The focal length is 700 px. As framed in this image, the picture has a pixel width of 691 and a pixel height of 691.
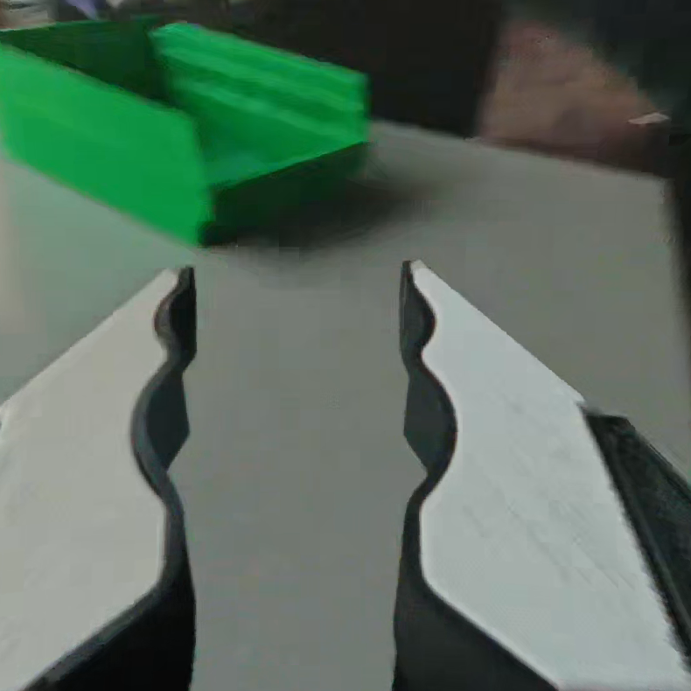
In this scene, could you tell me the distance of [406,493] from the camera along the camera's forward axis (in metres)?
0.348

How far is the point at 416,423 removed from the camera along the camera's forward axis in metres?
0.110

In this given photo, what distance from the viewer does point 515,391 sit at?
101mm

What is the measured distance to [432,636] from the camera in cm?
7.3

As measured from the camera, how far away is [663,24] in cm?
30.4

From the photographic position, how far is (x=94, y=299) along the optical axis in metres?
0.457
